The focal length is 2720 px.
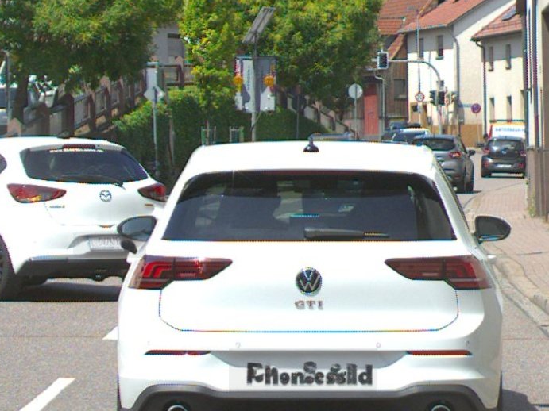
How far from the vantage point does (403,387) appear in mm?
11403

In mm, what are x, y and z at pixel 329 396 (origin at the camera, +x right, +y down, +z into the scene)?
(229, 795, 11403)

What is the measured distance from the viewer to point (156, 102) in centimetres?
7294

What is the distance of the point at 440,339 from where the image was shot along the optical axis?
11443 mm

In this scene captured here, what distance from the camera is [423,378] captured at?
11403 mm

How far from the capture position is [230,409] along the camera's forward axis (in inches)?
452

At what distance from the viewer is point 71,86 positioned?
192 feet

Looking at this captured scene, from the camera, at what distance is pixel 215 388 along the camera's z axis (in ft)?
37.5

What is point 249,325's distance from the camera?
11.5 m

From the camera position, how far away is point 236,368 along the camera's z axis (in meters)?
11.4
